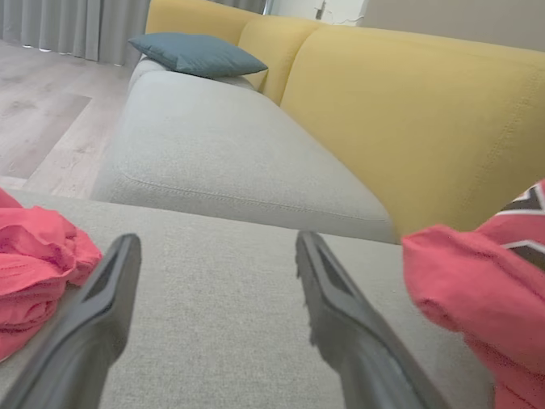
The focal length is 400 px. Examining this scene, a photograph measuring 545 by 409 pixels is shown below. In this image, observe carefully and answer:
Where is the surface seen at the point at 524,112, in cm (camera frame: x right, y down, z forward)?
(39.5, -14.5, 67.5)

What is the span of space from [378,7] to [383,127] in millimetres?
1049

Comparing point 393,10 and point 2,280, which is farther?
point 393,10

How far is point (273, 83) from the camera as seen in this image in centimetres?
180.0

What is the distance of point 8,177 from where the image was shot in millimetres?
1124

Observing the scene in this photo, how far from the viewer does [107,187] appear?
627 mm

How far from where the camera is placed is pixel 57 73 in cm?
254.8

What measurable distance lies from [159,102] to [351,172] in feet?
1.74

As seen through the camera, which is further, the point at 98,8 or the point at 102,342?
the point at 98,8

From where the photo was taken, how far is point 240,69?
1.76 m

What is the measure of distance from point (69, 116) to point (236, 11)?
1486mm

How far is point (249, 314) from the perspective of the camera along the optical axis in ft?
1.07

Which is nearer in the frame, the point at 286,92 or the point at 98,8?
the point at 286,92

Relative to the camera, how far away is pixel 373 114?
101.5 cm

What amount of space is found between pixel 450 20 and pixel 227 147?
0.96 m

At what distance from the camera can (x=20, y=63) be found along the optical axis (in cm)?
252.2

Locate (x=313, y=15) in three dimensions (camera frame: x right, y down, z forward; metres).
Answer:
(0.238, -1.112, 2.391)

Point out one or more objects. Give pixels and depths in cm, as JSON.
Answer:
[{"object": "blue pillow", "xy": [196, 54], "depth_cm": 162.9}]
